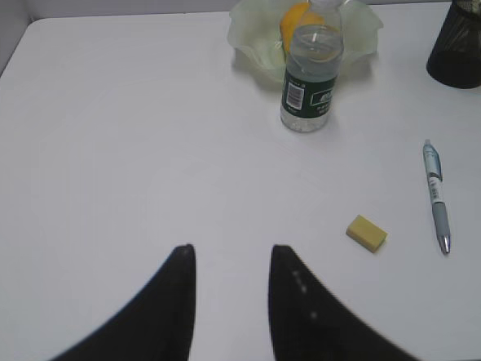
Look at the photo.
find the forward offset of the eraser at x=364, y=232 from the fingertips along the gripper's pointing direction
Use millimetres. Answer in a sentence. Looking down the gripper's axis, the fingertips are behind the eraser at x=364, y=232 by 240 millimeters.
aligned with the bottle at x=314, y=58 within 50 millimeters? Reply YES or NO. NO
Does the eraser at x=364, y=232 appear on the left or right relative to the tool tip? Answer in a sentence. To line up with the eraser at x=364, y=232, the gripper must shift right.
Are the gripper fingertips closer than 880 millimeters to the pen at x=431, y=160? Reply YES or NO. YES
I need the approach-axis distance from the fingertips to the bottle at x=314, y=58. Use millimetres. Answer in a sentence. In the gripper's forward direction, the gap from the tips to the bottle at x=314, y=58 measures 331 millimeters.
